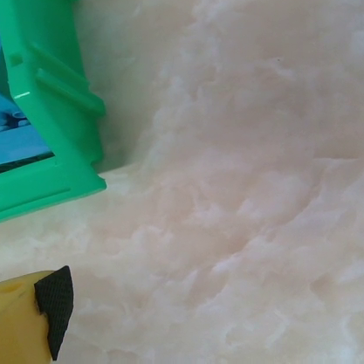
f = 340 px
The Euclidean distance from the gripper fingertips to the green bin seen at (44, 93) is 12.1 centimetres.
